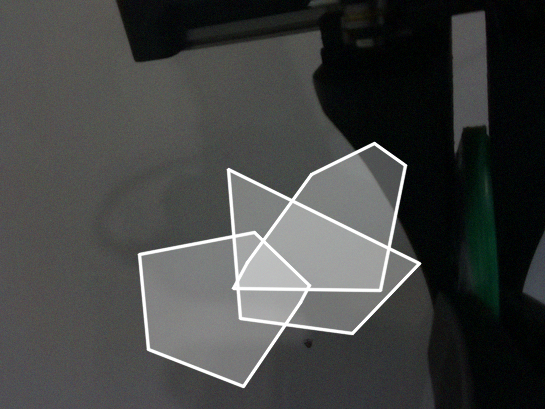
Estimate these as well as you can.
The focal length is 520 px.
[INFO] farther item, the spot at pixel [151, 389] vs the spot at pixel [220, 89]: spot at pixel [220, 89]
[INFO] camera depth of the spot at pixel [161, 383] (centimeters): 26.1
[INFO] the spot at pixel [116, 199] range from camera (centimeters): 28.5
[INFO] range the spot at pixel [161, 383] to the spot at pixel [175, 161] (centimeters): 11.9
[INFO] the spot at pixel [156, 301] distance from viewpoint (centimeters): 27.2
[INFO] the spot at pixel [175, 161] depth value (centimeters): 29.4
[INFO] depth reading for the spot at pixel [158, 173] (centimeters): 29.1
